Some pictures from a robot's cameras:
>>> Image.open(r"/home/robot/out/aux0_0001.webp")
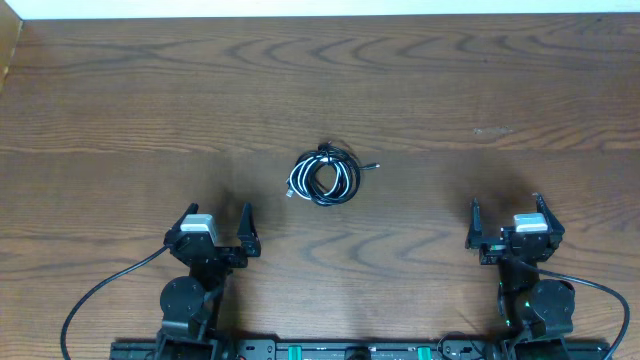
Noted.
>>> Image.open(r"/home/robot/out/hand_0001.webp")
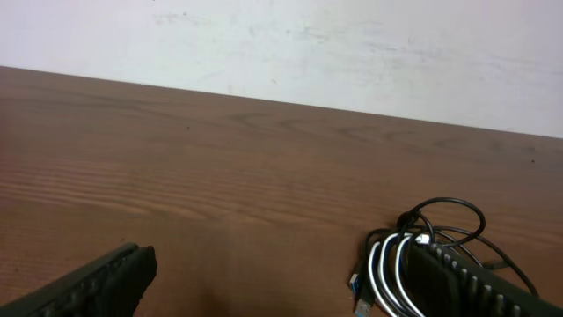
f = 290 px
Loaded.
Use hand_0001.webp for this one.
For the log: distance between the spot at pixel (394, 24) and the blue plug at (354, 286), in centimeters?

Around 47.0 centimeters.

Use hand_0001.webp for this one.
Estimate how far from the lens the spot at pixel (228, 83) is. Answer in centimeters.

Around 58.0 centimeters.

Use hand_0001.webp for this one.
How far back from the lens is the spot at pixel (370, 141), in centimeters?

Around 52.2 centimeters.

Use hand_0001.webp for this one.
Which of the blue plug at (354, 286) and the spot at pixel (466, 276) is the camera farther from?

The blue plug at (354, 286).

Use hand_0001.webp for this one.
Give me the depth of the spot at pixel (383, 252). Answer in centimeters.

Around 28.0 centimeters.

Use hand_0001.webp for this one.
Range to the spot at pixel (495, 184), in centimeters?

Around 45.9 centimeters.

